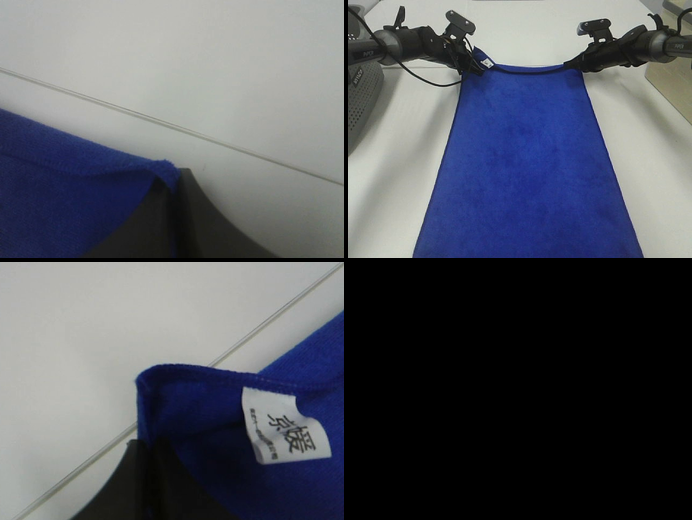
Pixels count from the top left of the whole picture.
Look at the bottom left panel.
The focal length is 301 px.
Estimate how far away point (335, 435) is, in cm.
15.5
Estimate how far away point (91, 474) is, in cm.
18.8
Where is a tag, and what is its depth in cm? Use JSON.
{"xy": [285, 426], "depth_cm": 15.6}
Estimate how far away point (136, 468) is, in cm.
9.3
